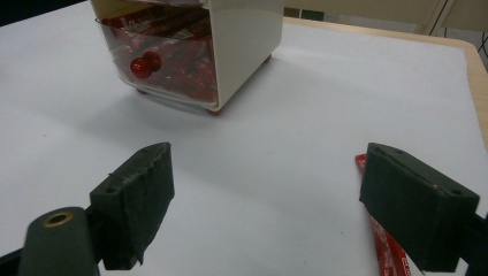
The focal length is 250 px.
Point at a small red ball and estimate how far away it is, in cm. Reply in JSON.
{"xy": [140, 69], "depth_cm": 20.1}
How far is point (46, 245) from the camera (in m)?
0.052
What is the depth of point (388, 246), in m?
0.137
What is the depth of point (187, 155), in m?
0.210
